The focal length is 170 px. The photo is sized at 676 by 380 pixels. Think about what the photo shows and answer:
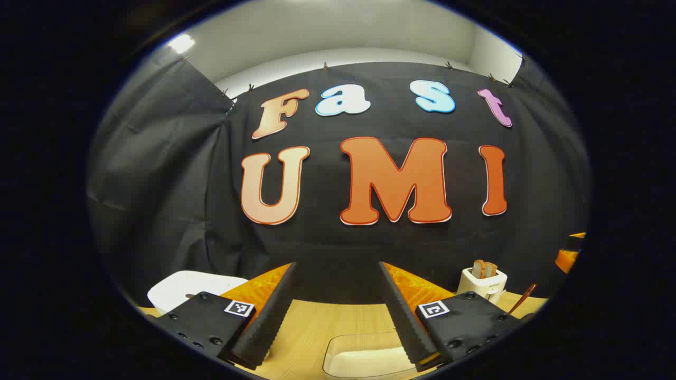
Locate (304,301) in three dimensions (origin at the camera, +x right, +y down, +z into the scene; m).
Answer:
(-0.136, 0.515, 0.557)

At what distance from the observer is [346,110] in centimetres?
62.1

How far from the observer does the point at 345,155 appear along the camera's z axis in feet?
1.80

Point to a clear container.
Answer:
(364,358)

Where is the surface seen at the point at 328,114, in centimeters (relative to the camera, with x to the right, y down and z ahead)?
(-3.7, -37.2, 63.5)

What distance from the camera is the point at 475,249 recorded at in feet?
1.38

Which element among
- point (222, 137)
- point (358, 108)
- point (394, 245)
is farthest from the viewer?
point (222, 137)

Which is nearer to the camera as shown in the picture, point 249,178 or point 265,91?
point 249,178

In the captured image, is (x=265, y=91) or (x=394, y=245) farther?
(x=265, y=91)

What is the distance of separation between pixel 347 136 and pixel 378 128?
11.9 centimetres

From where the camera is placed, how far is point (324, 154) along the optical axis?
0.56 m

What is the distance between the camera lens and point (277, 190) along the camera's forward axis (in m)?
0.59

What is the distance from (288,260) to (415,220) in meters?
0.46

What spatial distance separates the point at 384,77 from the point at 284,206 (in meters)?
0.84

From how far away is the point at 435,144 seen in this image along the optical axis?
481 millimetres

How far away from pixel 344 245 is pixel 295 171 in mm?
327

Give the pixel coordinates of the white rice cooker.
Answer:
(182, 288)

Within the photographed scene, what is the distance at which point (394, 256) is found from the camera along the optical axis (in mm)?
469

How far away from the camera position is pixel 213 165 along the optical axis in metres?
0.76
